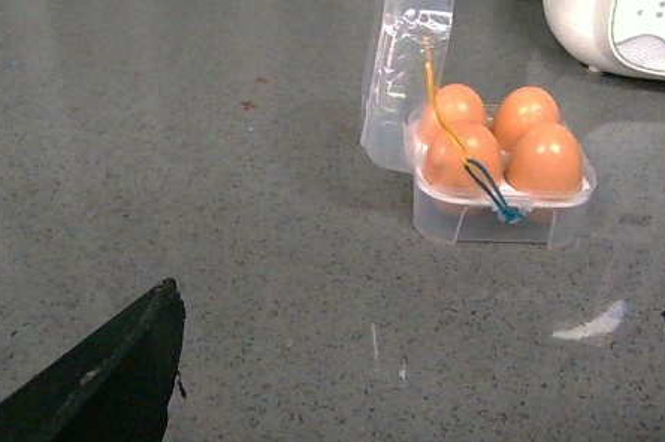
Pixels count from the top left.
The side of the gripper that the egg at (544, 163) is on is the right.
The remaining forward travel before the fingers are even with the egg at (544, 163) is 19.7 cm.
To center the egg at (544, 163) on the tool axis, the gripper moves 8.2 cm to the right and 8.2 cm down.
